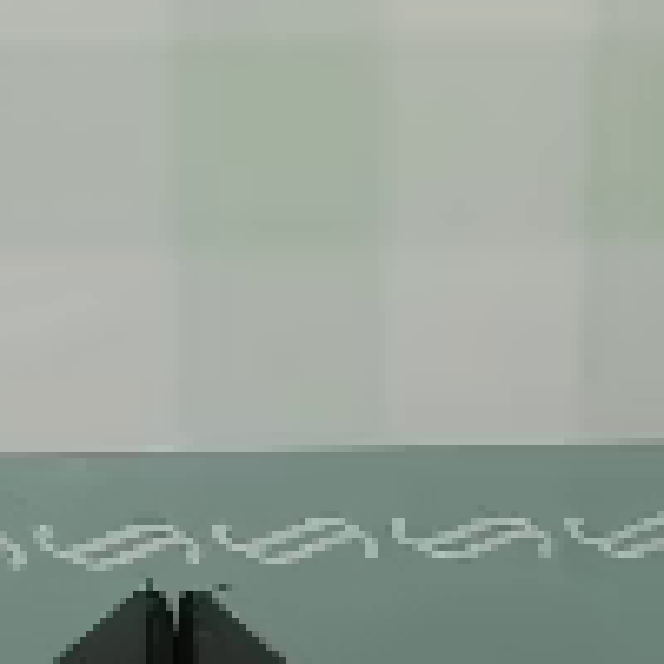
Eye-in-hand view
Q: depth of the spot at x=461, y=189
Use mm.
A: I'd estimate 308 mm.
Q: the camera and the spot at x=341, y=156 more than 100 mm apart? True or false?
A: true
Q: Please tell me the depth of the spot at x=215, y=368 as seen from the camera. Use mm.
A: Around 308 mm.
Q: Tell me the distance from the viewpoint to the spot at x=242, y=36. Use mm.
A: Depth: 300 mm.
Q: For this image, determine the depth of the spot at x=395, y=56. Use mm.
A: Roughly 304 mm.
